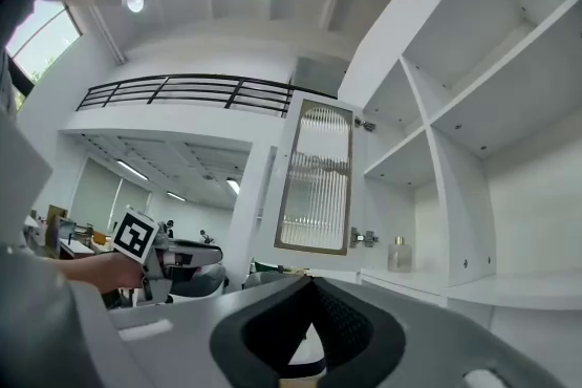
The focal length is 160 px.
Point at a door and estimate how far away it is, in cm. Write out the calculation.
Position in the image: (315, 177)
Edges: (270, 176), (362, 189)
Apparent size = √((362 - 270)² + (189 - 176)²) = 93 px
True size ≈ 29.5 cm
Depth = focal length · true size / apparent size = 160 · 29.5 / 93 = 50.8 cm
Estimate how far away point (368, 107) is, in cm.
58.3
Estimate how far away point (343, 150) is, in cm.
53.1
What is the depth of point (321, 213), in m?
0.461
